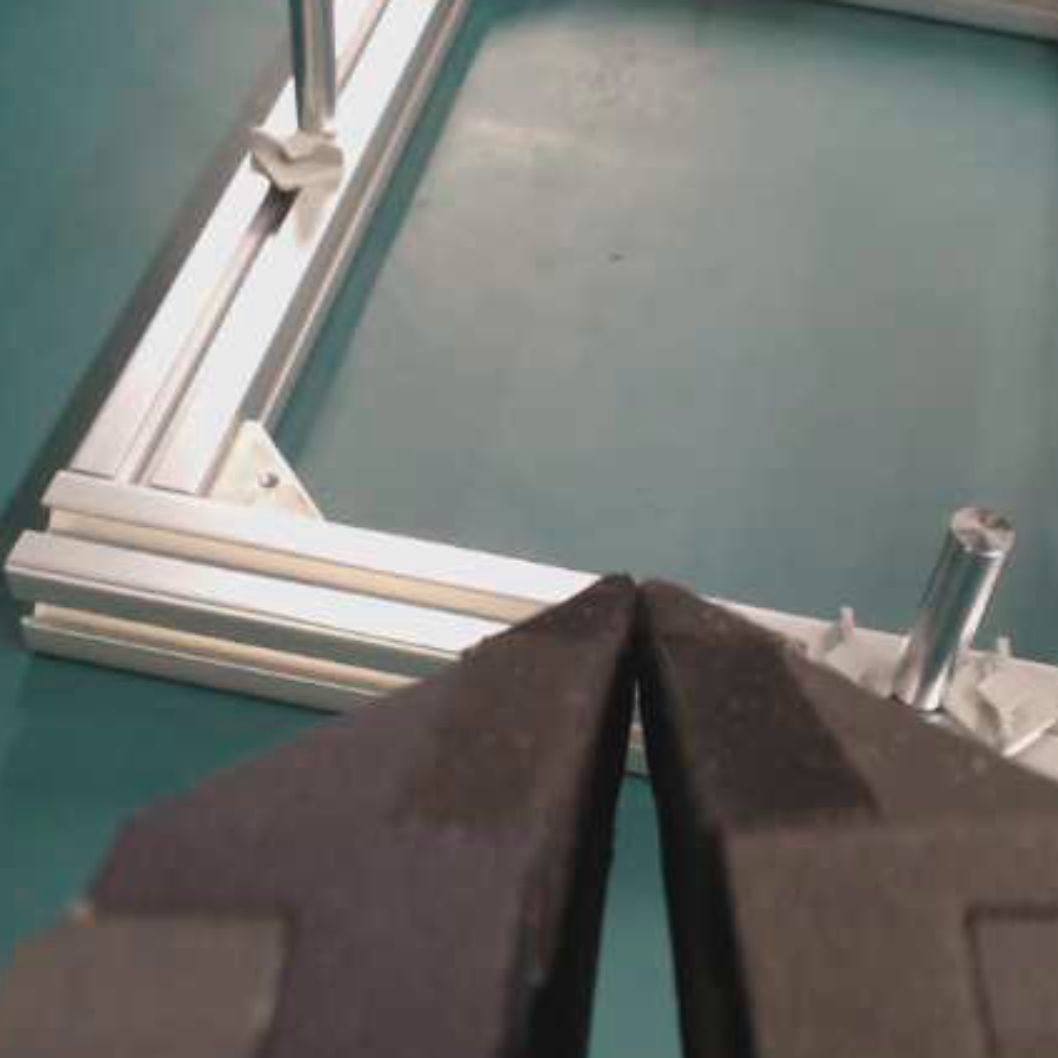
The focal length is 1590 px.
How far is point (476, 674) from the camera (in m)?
0.11
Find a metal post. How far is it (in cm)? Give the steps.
Position in the image: (979, 541)
Edge pixels: (925, 599), (981, 619)
Size in the image = √((981 − 925)² + (619 − 599)²) = 59 px
Actual size ≈ 1.2 cm
Depth = focal length × actual size ÷ size in the image = 1590 × 1.2 ÷ 59 = 32.3 cm
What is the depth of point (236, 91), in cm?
50.2
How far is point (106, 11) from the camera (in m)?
0.53
